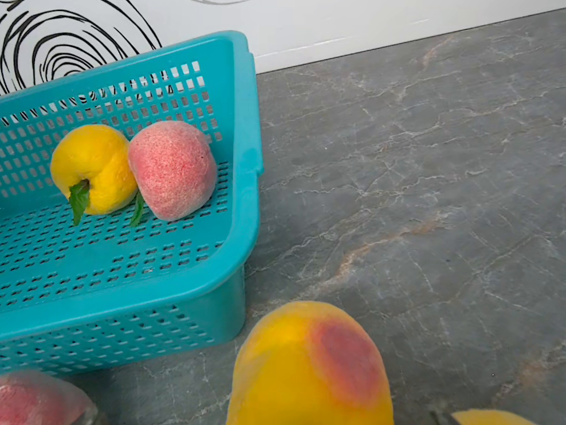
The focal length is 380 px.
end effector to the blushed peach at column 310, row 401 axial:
32 millimeters
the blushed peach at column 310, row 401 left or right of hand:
Right
